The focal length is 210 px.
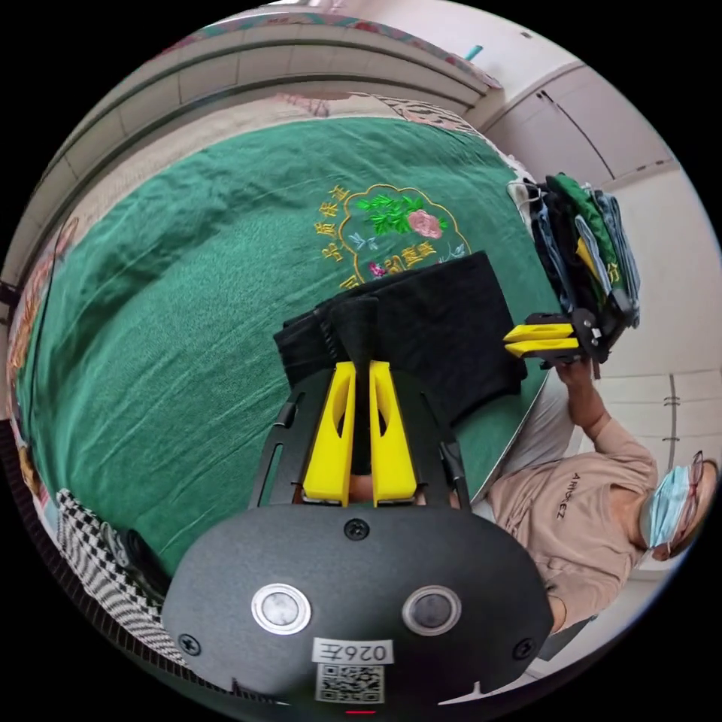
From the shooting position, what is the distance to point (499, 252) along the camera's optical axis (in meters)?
0.47

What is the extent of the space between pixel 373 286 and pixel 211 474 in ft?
1.25

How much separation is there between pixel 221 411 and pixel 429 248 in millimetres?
476

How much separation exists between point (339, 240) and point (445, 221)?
0.914 feet

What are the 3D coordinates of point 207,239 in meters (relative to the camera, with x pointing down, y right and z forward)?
(-0.215, -0.263, 0.258)

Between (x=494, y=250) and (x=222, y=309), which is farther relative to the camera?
(x=494, y=250)

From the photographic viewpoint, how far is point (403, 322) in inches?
12.74

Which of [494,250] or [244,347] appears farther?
[494,250]

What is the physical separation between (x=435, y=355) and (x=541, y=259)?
0.74m

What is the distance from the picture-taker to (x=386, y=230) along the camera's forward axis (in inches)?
14.02

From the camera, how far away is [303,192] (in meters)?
0.30

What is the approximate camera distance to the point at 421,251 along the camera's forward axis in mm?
382

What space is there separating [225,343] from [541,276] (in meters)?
0.95

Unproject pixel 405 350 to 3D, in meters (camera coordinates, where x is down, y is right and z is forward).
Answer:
(-0.027, 0.065, 0.324)

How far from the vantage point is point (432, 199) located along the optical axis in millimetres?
401

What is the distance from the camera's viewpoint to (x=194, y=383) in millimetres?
243

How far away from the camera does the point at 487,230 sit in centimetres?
46.2

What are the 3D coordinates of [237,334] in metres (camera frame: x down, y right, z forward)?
(-0.047, -0.180, 0.267)

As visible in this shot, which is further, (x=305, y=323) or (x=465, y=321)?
(x=465, y=321)

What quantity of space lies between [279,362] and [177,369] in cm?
15.8

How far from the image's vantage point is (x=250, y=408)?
0.27 meters
